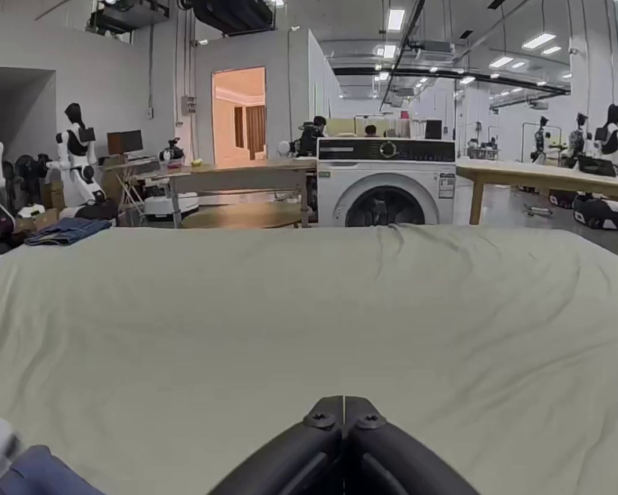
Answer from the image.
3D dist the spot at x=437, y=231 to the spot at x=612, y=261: 0.5 m
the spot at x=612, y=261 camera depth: 0.6 m
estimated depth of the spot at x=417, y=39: 7.3 m
